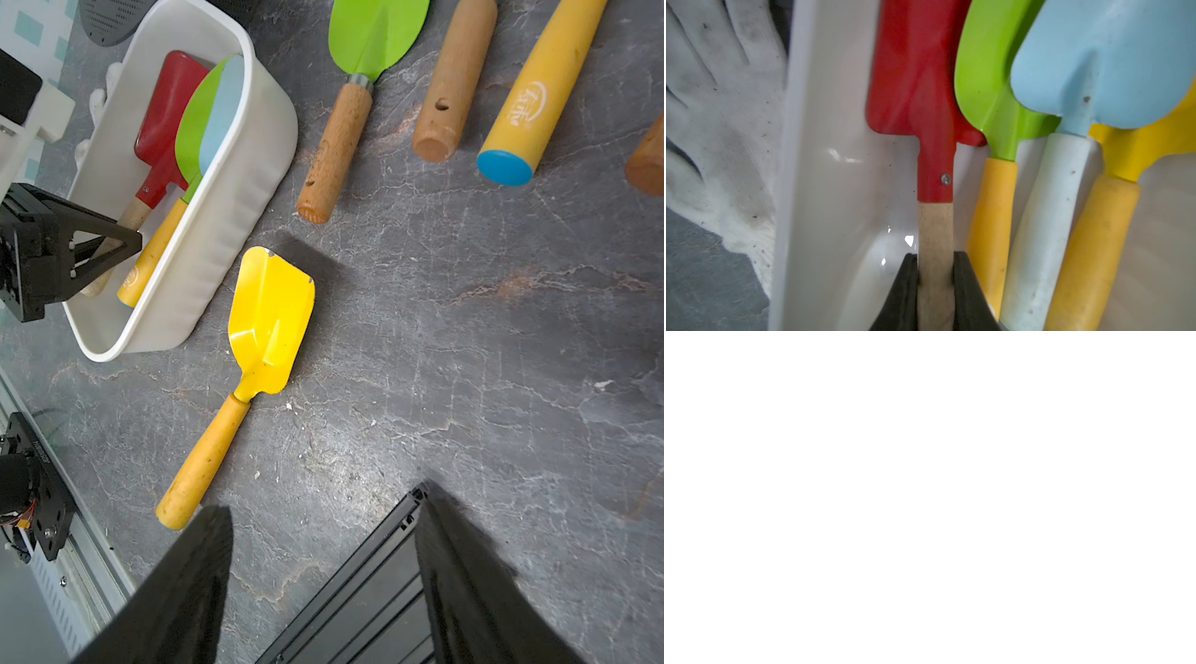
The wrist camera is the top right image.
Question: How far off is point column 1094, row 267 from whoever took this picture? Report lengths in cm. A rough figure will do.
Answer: 9 cm

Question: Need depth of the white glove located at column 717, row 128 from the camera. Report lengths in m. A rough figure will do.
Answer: 0.12 m

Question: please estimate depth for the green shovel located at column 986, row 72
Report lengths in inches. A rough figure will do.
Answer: 3 in

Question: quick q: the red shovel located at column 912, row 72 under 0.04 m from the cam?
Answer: no

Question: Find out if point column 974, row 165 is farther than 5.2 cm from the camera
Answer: yes

